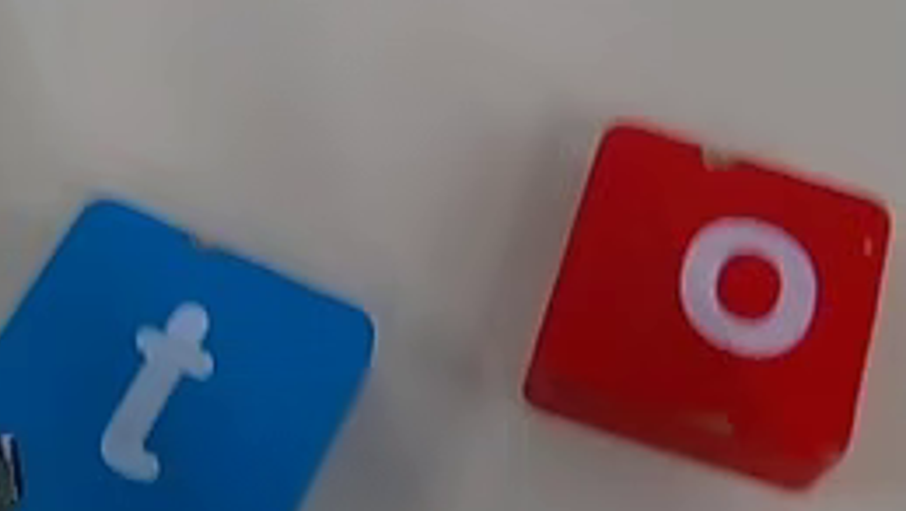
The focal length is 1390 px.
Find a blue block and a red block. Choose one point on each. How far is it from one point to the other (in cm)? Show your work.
Blue block: at (173, 383), depth ≈ 14.9 cm
Red block: at (708, 323), depth ≈ 15.7 cm
Difference across the image ≈ 6.0 cm
Depth difference = 15.7 - 14.9 = 0.8 cm
Straight-line distance = sqrt(difference across the image^2 + depth difference^2) = sqrt(6.0^2 + 0.8^2) = 6.1 cm
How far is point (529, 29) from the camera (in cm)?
19.0
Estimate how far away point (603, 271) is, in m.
0.160
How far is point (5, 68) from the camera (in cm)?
18.3
